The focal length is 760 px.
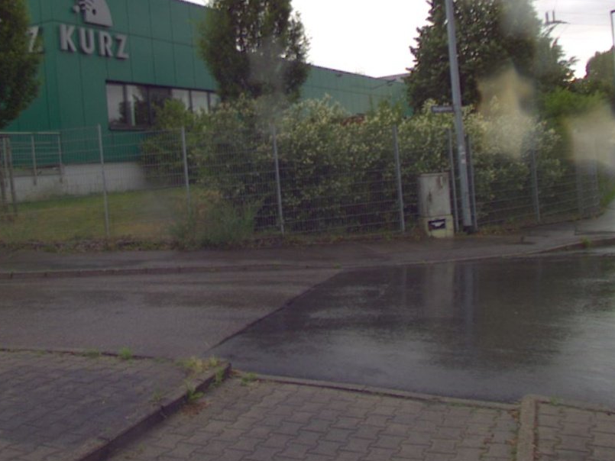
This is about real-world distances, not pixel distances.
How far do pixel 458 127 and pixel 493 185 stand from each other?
7.40 feet

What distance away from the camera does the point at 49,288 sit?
10496 millimetres

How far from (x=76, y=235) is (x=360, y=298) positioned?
585 cm

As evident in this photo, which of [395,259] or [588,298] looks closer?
[395,259]

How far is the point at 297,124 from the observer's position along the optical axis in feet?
50.3

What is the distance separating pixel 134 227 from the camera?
15.4 m

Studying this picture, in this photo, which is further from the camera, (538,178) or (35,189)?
(35,189)

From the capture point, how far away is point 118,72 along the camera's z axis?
77.3ft

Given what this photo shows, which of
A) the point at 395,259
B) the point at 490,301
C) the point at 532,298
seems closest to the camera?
the point at 395,259

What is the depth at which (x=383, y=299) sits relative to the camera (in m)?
15.6

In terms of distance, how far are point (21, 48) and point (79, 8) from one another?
24.5 feet

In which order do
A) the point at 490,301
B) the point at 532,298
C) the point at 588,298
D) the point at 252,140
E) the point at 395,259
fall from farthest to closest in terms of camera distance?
the point at 588,298 → the point at 532,298 → the point at 490,301 → the point at 252,140 → the point at 395,259

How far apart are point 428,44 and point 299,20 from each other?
25.0ft

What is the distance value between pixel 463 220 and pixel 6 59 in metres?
9.78

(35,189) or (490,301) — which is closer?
(490,301)

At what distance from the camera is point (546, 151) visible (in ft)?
61.2

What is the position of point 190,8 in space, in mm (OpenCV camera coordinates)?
(-4301, -7991, 27459)

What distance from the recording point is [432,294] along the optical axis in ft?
50.6

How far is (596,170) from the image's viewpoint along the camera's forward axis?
2133 cm

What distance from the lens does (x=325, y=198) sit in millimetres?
15416

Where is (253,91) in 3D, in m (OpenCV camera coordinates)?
(-1.28, -3.22, 17.93)

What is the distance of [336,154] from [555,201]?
7.77 meters

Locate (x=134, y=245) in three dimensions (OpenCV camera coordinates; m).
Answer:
(-3.14, 0.27, 13.68)
